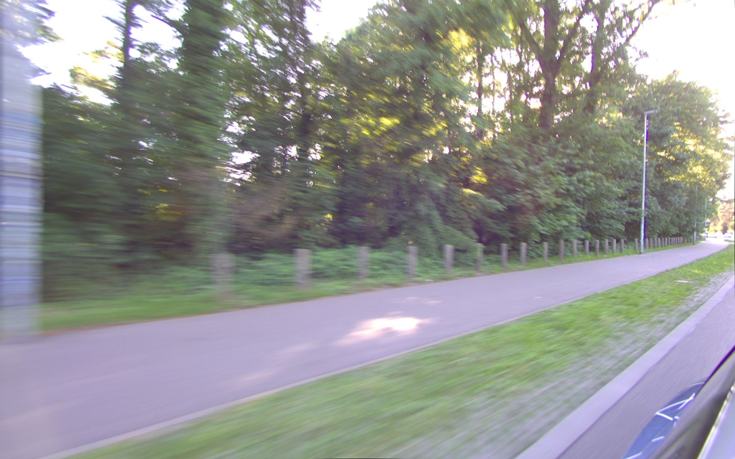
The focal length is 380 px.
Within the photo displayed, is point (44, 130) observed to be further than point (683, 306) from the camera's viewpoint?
Yes

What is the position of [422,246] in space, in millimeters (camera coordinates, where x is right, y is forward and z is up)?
(1966, 12559, -668)

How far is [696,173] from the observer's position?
33.8 m

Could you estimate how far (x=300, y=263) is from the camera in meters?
9.19

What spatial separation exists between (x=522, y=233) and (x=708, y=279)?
616cm

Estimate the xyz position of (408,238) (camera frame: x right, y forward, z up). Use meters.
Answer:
(1.54, 12.78, -0.45)

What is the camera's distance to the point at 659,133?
29.8 metres

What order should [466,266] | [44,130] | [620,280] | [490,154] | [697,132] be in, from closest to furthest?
[44,130]
[620,280]
[466,266]
[490,154]
[697,132]

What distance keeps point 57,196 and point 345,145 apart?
8454 mm

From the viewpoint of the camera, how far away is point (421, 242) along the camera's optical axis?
12.7 m

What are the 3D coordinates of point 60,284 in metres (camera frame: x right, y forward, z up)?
(-5.01, 6.30, -0.95)

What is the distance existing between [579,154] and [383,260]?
14.3 metres

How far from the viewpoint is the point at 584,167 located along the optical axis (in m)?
17.8

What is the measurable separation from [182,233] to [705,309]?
35.5ft

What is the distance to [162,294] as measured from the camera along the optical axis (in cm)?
672

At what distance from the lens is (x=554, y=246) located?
670 inches

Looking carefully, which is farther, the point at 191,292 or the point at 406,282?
the point at 406,282

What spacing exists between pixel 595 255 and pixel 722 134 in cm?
3374

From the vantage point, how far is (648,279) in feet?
35.0

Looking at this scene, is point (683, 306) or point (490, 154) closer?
point (683, 306)

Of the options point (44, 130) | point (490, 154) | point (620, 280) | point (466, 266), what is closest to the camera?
point (44, 130)

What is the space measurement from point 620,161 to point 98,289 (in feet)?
80.9

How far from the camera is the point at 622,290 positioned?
9.05m
